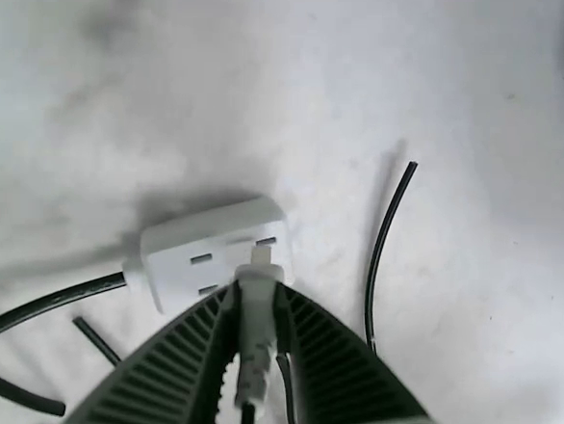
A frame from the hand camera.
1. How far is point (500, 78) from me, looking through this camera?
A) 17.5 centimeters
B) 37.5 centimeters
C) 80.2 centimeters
A
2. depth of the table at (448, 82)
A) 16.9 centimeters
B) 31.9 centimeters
A
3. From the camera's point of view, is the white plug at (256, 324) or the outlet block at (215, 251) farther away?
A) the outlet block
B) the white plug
A
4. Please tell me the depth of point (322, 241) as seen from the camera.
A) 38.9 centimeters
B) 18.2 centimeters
B
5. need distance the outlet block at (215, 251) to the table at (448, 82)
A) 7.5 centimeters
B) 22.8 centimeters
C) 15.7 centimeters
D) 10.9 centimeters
D
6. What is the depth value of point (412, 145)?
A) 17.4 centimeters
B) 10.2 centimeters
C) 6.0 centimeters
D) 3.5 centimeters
A
